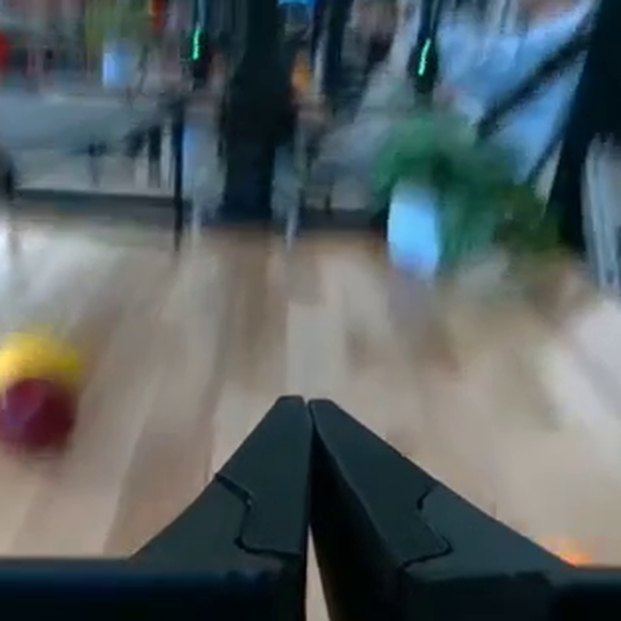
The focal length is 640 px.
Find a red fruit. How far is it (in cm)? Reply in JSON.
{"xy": [34, 408], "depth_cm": 33.8}
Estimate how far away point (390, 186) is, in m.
0.63
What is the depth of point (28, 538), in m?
0.30
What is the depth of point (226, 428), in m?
0.39
